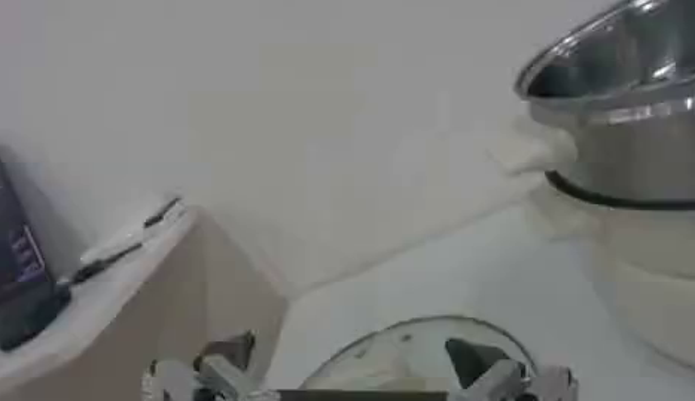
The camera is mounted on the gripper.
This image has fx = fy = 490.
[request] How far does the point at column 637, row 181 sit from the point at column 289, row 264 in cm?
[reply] 58.0 cm
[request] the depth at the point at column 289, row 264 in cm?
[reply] 79.3 cm
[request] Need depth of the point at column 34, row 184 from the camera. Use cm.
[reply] 78.7 cm
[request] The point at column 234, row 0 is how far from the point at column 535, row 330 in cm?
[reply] 54.5 cm
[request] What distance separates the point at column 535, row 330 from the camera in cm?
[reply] 47.3 cm
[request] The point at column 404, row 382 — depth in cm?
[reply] 48.8 cm
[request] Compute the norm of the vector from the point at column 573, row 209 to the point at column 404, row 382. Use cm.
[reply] 24.7 cm
